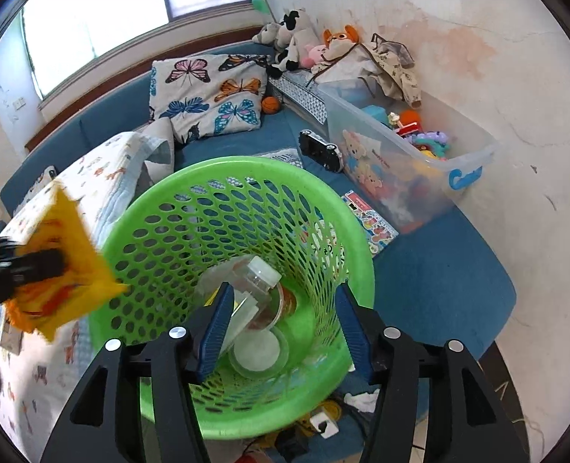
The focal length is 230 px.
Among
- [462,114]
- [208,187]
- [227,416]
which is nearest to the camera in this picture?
[227,416]

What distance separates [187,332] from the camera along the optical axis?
0.247ft

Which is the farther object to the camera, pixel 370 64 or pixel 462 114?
pixel 370 64

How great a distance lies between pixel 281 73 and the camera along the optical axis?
92.2 cm

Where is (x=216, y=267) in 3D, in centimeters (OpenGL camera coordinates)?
(-10.9, -5.8, -35.0)

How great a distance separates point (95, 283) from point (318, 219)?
200 mm

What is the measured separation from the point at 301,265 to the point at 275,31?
1174 millimetres

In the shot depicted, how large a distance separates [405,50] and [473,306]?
0.709 m

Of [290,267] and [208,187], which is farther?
[290,267]

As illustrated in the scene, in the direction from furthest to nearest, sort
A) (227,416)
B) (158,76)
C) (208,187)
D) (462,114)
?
(158,76), (462,114), (208,187), (227,416)

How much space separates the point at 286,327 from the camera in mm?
367

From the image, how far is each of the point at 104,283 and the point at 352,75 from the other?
80.0 cm

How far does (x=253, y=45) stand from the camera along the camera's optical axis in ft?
2.977

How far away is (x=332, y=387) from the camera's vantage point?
115mm

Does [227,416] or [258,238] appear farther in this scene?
[258,238]

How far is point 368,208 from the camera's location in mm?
560

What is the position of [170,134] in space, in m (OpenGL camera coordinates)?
(-0.493, 0.417, -0.843)

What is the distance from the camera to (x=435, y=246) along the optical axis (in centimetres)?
48.1

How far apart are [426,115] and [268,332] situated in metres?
0.710

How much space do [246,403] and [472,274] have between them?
0.567 m

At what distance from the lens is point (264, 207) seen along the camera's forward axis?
0.282 m

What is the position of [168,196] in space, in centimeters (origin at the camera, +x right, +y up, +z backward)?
(-14.1, 4.2, -25.0)

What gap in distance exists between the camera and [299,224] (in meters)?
0.266
